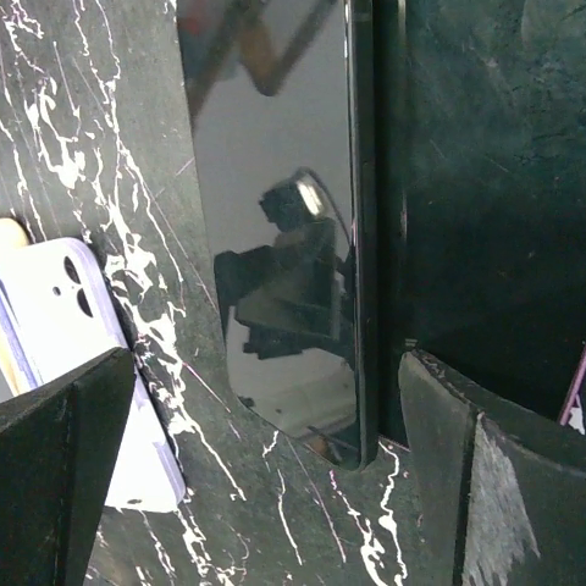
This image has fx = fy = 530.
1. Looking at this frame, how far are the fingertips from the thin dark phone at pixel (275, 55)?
About 8.1 cm.
